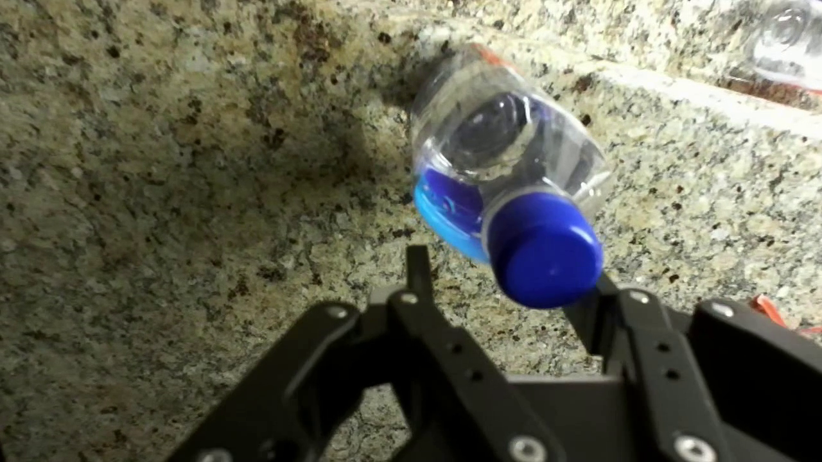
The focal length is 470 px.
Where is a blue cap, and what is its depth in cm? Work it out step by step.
Pixel: (543, 242)
Edge pixels: (525, 194), (562, 304)
Apparent span = √((562 − 525)² + (304 − 194)²) = 116 px
Actual span ≈ 3.3 cm
Depth = focal length × actual span ÷ apparent span = 470 × 3.3 ÷ 116 = 13.4 cm
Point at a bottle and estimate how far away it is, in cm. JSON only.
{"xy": [512, 174], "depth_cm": 15.7}
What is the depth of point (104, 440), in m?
0.435
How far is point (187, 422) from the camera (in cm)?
42.5
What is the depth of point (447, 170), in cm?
17.4
